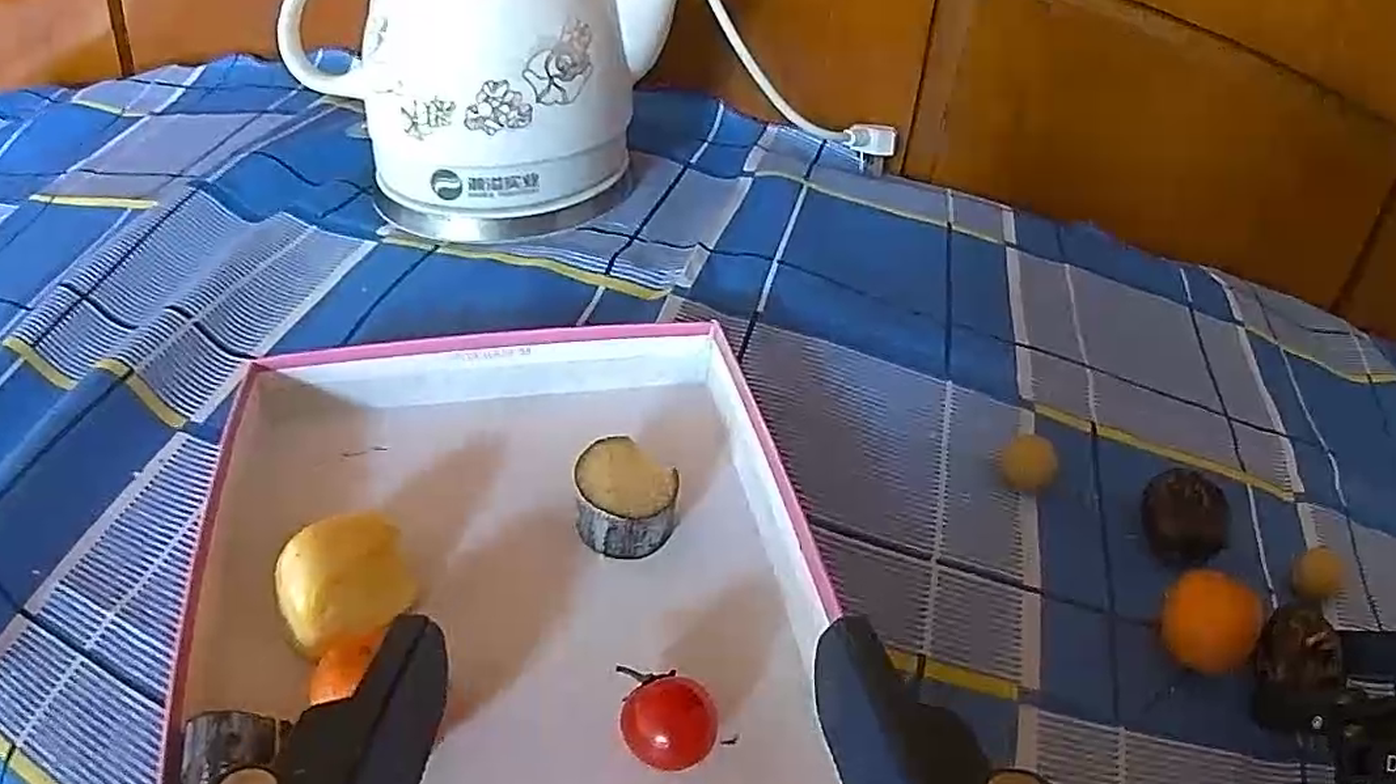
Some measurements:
how far apart the yellow fruit seen at (343, 581) and the pink-rimmed white tray seen at (504, 365)
Report lengths in cm.
=> roughly 11.5 cm
camera to the white ceramic kettle distance pls
Report lengths in cm.
=> It's 35.2 cm away.
Give the 3D distance separating the white ceramic kettle seen at (504, 58) and the red cherry tomato seen at (668, 721). Report lengths in cm.
=> approx 30.2 cm
Width across the red cherry tomato, please. Report lengths in cm.
=> My estimate is 2.7 cm.
The red cherry tomato — depth in cm?
=> That's 19.9 cm.
